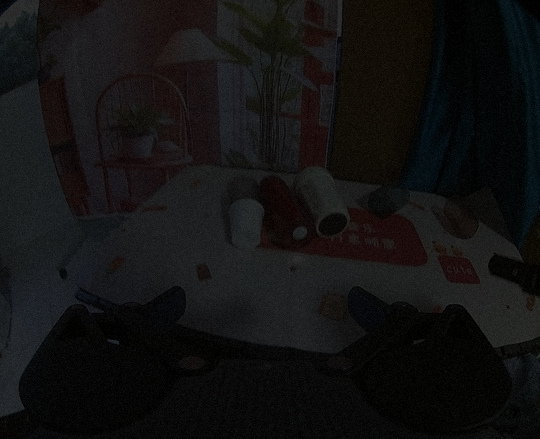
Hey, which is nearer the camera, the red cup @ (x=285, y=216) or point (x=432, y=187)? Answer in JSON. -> {"answer": "red cup @ (x=285, y=216)"}
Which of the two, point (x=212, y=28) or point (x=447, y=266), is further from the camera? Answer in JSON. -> {"answer": "point (x=212, y=28)"}
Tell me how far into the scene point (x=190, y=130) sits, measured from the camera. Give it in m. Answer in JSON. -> {"answer_m": 0.826}
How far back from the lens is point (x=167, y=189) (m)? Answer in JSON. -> {"answer_m": 0.610}
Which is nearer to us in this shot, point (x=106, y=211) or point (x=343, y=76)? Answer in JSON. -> {"answer": "point (x=343, y=76)"}
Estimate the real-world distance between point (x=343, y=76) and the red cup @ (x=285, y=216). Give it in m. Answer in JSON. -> {"answer_m": 0.574}
